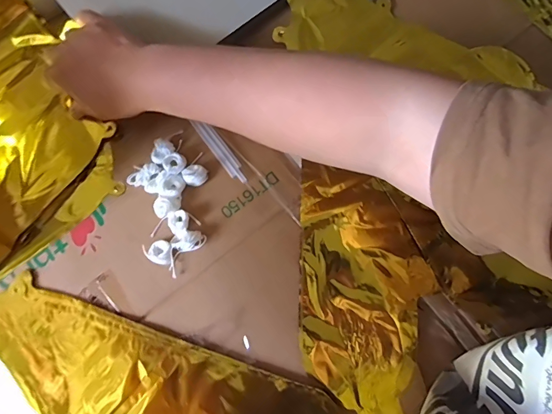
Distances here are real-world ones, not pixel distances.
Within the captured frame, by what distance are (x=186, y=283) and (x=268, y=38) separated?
10.48 inches

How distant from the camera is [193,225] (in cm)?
38.6

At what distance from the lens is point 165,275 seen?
379mm

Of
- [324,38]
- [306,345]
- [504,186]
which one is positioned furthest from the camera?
[324,38]

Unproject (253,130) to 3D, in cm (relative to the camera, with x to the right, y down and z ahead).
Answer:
(-1.7, -5.9, 30.8)

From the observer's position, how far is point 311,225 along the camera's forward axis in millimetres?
389

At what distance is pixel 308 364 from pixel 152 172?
235mm

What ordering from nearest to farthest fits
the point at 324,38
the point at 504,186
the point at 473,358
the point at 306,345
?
1. the point at 504,186
2. the point at 473,358
3. the point at 306,345
4. the point at 324,38

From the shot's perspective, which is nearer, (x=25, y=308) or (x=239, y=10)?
(x=25, y=308)

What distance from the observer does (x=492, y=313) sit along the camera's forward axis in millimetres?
374

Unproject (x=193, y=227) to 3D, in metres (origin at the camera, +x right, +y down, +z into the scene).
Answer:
(-0.079, 0.020, 0.386)

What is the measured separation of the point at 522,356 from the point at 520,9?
0.368 metres

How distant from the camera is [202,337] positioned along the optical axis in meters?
0.370

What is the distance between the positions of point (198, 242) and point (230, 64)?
16.7 cm

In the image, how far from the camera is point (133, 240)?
0.389 m

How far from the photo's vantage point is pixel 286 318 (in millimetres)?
377

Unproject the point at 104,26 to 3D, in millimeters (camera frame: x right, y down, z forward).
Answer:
(-151, -160, 356)

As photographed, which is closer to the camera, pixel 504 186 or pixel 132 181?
pixel 504 186

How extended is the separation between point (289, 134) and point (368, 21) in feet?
0.693

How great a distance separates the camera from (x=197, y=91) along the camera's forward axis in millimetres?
311

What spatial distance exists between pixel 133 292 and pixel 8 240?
0.136m

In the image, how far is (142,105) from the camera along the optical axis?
13.39 inches
